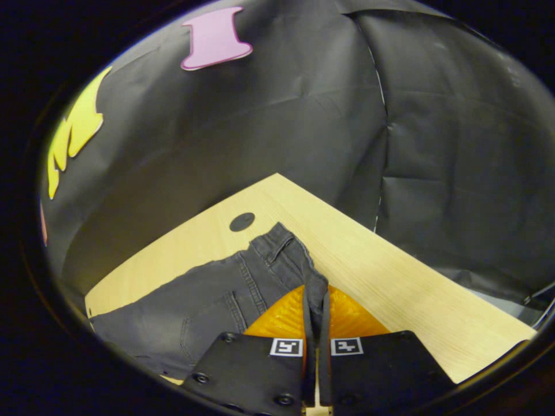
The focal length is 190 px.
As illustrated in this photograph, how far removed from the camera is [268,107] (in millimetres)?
396

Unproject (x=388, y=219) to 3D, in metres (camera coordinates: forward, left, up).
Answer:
(0.649, -0.446, -0.051)

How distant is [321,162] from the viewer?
1.591 feet

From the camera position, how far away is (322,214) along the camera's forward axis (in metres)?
0.269

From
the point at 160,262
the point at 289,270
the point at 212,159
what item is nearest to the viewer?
the point at 289,270

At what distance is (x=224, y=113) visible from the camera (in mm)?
362

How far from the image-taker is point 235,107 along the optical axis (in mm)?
365

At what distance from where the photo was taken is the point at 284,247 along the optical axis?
0.215 m

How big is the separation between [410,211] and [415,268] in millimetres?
573

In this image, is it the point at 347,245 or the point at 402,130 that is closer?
the point at 347,245

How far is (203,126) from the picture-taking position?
355 millimetres

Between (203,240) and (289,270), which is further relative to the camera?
(203,240)

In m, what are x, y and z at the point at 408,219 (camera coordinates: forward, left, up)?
(0.589, -0.505, -0.048)

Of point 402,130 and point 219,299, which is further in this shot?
point 402,130

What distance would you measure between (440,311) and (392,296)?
0.051 meters

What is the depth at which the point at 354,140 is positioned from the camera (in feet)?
1.534

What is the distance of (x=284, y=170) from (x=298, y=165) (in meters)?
0.039

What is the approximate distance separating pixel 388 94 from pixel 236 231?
62.7cm

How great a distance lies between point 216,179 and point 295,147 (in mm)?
223

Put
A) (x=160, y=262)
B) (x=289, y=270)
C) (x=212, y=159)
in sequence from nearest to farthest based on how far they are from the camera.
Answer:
(x=289, y=270) < (x=160, y=262) < (x=212, y=159)

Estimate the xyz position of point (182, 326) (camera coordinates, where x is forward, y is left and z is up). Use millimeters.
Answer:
(157, 124, -155)

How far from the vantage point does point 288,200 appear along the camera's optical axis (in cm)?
33.9

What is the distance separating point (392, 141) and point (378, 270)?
548 mm
